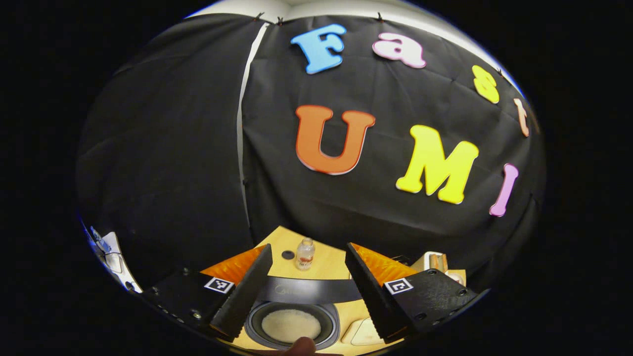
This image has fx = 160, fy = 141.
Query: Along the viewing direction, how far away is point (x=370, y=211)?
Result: Roughly 57.9 cm from the viewpoint.
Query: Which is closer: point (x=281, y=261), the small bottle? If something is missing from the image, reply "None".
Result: Going with the small bottle.
